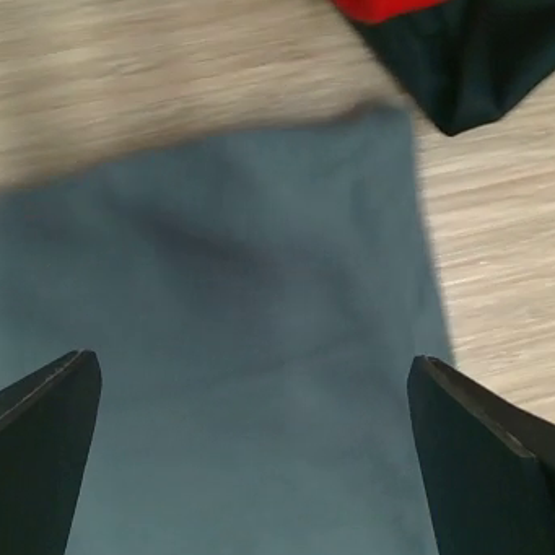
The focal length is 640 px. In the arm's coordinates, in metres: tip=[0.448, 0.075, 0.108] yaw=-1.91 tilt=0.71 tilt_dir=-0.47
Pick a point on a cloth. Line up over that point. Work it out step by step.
Cloth: pixel (243, 277)
Going straight down, the gripper lands at: (227, 301)
Offset right in the picture ~ 0.006 m
Offset up in the picture ~ 0.009 m
Picture right, in the arm's axes = (cos(yaw), sin(yaw)) = (cos(-1.91), sin(-1.91)) = (-0.333, -0.943)
Picture up, in the arm's axes = (-sin(yaw), cos(yaw)) = (0.943, -0.333)
Move = offset right * picture right + offset up * picture up = 0.006 * (-0.333, -0.943) + 0.009 * (0.943, -0.333) = (0.006, -0.009) m
Target = tip + move = (0.448, 0.075) + (0.006, -0.009) = (0.454, 0.066) m
Length of the move = sqrt(0.006**2 + (-0.009)**2) = 0.011 m
Already lined up (within 0.02 m)? 0.011 < 0.02, so yes
